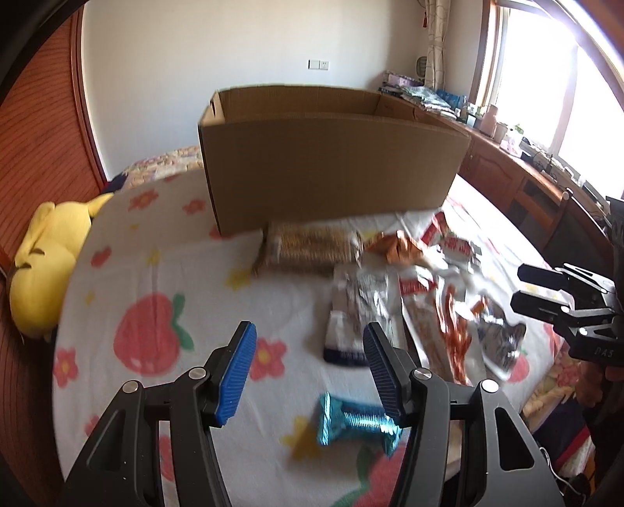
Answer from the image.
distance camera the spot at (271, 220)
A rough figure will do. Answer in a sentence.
It's roughly 24 cm from the lens.
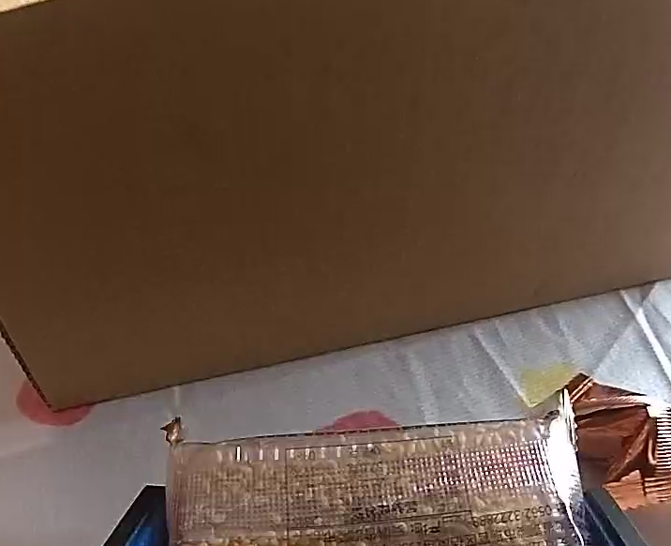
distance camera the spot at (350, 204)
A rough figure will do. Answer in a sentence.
It's roughly 14 cm from the lens.
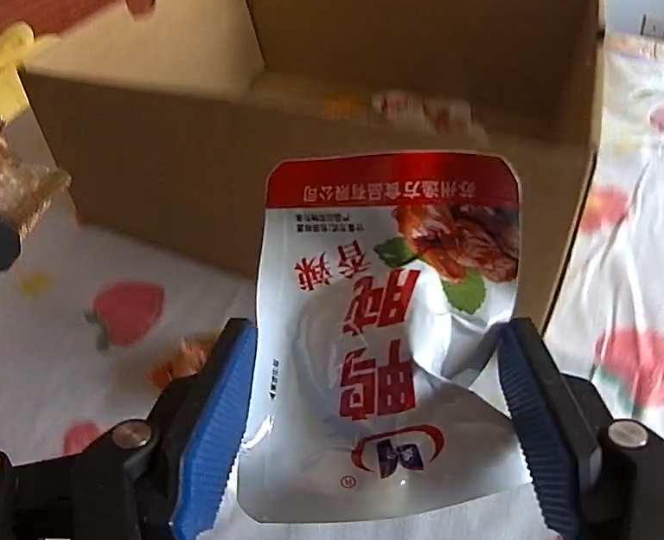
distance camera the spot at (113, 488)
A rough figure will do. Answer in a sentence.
It's roughly 7 cm from the lens.
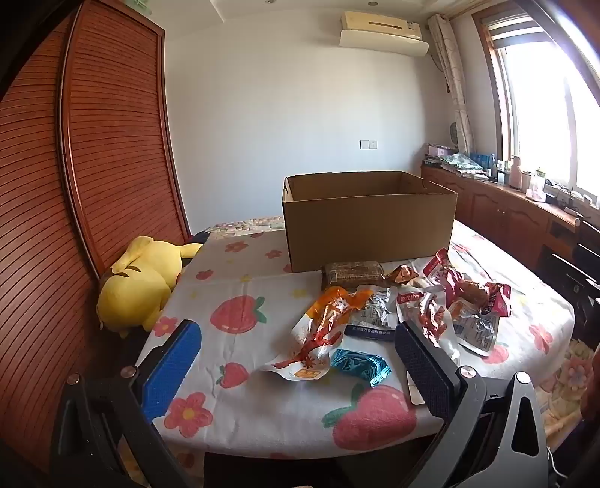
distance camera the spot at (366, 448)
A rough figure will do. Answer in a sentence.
It's roughly 13 cm from the lens.
